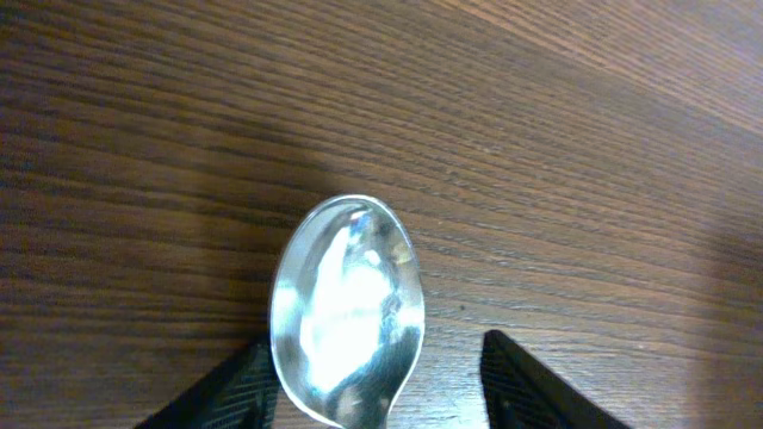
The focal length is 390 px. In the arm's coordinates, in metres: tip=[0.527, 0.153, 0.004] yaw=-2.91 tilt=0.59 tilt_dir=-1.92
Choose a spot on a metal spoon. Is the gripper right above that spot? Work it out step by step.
Metal spoon: pixel (348, 298)
Where the gripper would land: (376, 349)
Error right in the image ≈ -0.008 m
Error up in the image ≈ 0.014 m
Image right, in the arm's axes = (cos(yaw), sin(yaw)) = (cos(-2.91), sin(-2.91)) = (-0.973, -0.230)
Image up, in the arm's axes = (-sin(yaw), cos(yaw)) = (0.230, -0.973)
Move = error right × image right + error up × image up = -0.008 × (-0.973, -0.230) + 0.014 × (0.230, -0.973) = (0.011, -0.012) m
Target = tip + move = (0.527, 0.153) + (0.011, -0.012) = (0.538, 0.141) m
Distance to move = √(0.011² + (-0.012)²) = 0.016 m
Lined up (within 0.02 m)? 0.016 < 0.02, so yes
